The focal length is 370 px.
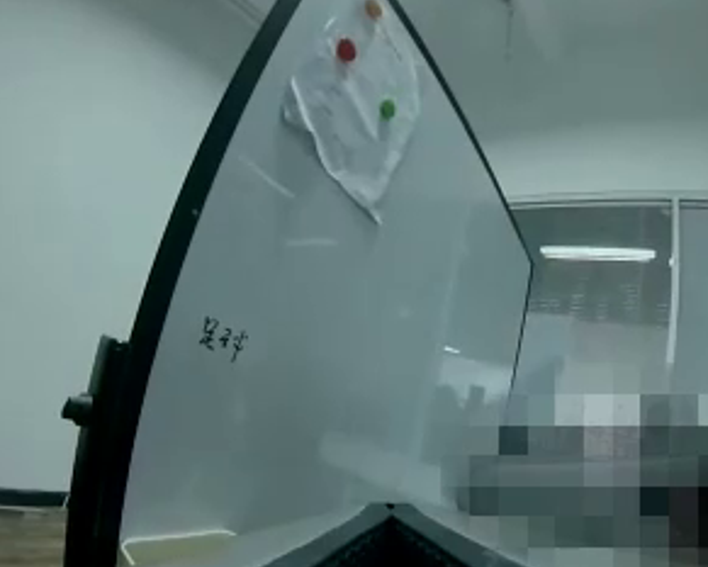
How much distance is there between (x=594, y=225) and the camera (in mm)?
1800

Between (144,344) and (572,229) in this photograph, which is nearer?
(144,344)

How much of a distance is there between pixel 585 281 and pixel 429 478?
1567 mm

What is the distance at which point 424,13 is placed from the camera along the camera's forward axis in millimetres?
2337

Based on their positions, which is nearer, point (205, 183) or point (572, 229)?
point (205, 183)

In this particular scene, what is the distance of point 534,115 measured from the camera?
7.419 ft

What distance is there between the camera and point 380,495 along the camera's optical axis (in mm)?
543

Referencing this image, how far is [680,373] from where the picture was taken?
128.2 centimetres

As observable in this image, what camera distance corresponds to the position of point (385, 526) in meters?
0.091

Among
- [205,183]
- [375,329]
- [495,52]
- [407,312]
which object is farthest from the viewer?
[495,52]

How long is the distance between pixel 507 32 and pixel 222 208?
2.870 meters

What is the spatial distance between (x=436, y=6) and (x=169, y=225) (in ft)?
9.272

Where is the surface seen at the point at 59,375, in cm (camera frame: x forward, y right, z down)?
(160.5, -152.9, 43.8)

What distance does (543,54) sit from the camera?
7.616ft

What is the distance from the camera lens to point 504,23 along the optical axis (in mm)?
2204

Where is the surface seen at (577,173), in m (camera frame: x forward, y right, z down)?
(1.949, 1.318, -0.683)

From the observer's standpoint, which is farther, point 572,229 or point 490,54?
point 490,54

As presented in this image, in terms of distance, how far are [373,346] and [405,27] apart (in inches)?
19.89

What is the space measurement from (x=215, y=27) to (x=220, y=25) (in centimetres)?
4.9

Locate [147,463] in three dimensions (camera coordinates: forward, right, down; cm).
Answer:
(26.5, -17.5, 14.5)

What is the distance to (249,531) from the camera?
34.1 cm

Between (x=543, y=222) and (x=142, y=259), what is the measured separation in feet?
7.570

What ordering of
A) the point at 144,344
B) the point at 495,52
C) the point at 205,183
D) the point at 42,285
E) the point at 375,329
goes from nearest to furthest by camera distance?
the point at 144,344, the point at 205,183, the point at 375,329, the point at 42,285, the point at 495,52
